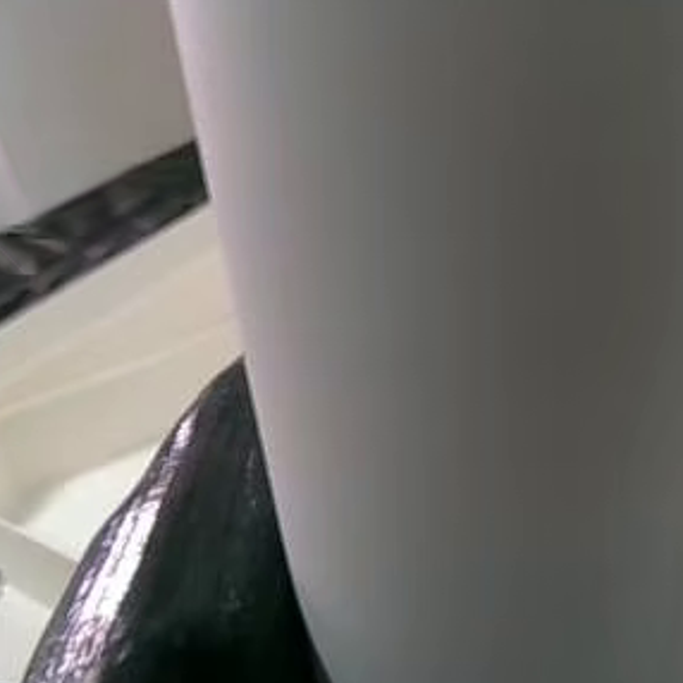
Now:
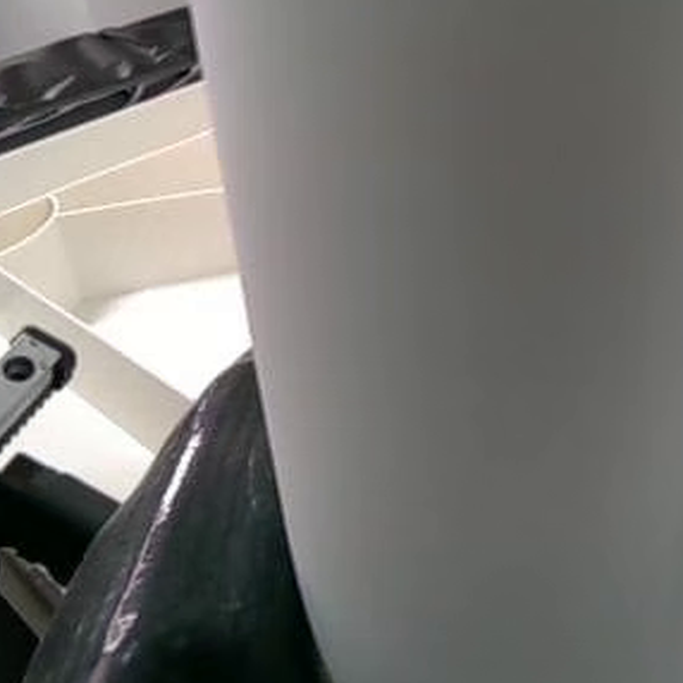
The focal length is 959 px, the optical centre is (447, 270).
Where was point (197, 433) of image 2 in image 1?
on the gripper
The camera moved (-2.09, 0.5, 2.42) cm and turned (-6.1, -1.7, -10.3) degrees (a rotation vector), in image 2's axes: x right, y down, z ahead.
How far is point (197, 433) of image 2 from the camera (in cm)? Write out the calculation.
Match in image 1: it moves with the camera, so can't triangulate
Depth by eye: about 6.7 cm
